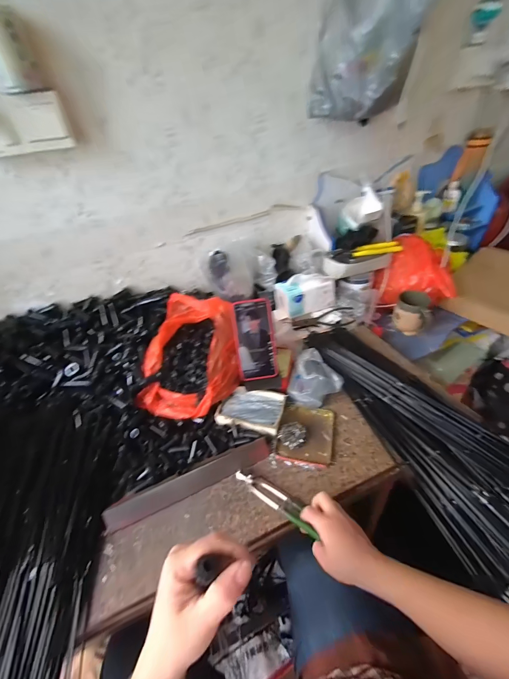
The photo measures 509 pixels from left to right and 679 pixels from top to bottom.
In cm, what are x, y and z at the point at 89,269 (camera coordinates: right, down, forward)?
(-43.2, -18.2, 76.3)

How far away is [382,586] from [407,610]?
0.096ft

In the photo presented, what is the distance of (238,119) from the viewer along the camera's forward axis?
2.289 ft

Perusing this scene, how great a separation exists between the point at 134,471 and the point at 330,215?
86.8 centimetres

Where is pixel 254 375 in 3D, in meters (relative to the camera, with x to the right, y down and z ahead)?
(0.000, 0.075, 0.616)

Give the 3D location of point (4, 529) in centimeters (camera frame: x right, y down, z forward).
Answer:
(-36.4, 27.5, 42.4)

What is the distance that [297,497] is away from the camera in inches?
19.07

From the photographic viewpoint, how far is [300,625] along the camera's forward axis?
51.4 cm

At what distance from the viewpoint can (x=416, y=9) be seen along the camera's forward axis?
0.530 m

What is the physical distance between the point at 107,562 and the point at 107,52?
2.898 ft

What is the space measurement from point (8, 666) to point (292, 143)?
3.553 ft

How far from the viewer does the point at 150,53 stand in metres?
0.567

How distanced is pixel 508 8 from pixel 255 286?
96.2 centimetres

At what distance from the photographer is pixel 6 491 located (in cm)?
45.5

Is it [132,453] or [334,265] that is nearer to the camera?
[132,453]

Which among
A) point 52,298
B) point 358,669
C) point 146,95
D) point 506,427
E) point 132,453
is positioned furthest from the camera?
point 506,427

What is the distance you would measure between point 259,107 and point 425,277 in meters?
0.616

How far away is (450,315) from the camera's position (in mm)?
863

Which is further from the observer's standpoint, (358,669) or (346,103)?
(346,103)

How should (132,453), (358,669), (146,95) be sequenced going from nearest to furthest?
1. (358,669)
2. (132,453)
3. (146,95)

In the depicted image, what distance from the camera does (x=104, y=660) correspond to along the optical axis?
0.367 metres

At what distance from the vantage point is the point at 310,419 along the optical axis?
0.594 m

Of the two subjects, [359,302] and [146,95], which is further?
[359,302]
